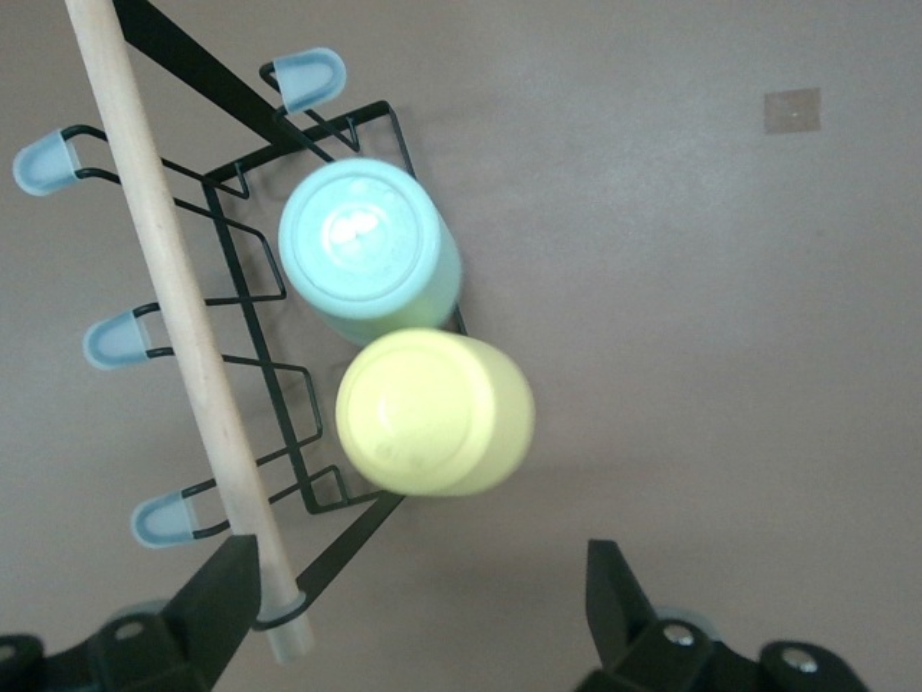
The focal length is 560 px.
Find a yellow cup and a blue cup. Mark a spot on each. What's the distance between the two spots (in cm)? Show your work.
Yellow cup: pixel (434, 404), depth ≈ 17.5 cm
Blue cup: pixel (366, 244), depth ≈ 18.9 cm
Gap in the image plane ≈ 5.8 cm
Depth gap = 18.9 − 17.5 = 1.4 cm
Straight-line distance = √(gap in the image plane² + depth gap²) = √(5.8² + 1.4²) = 6.0 cm
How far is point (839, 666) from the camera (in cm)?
9.6
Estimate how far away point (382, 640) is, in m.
0.357
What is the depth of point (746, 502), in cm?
32.1
